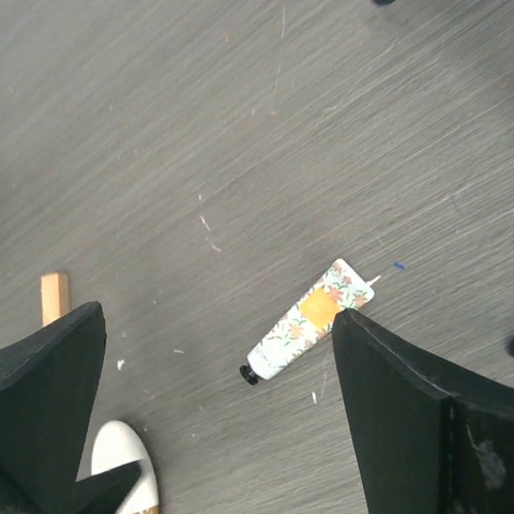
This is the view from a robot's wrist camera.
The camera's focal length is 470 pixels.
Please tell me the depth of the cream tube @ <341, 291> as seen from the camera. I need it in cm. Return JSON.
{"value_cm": 33.9}
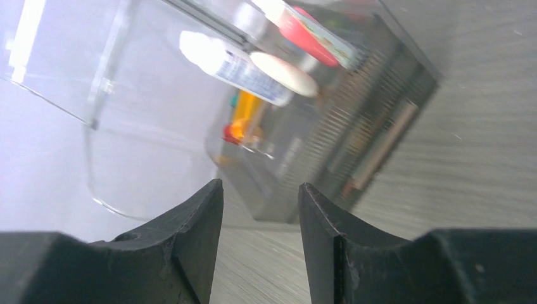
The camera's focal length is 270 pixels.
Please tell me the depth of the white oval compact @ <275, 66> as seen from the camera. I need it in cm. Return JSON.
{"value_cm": 28.6}
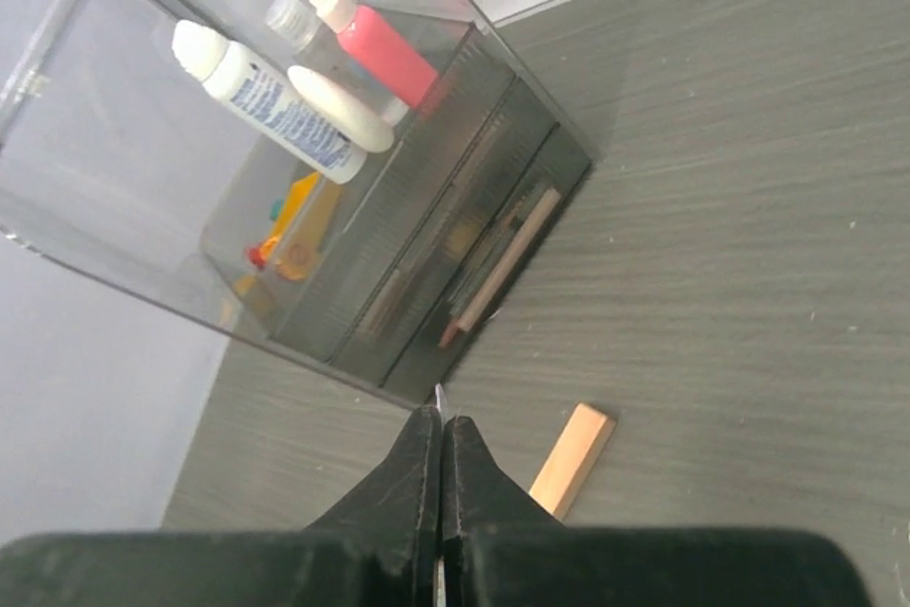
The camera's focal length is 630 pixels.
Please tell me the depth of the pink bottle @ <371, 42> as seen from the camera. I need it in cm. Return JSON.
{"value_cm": 41.8}
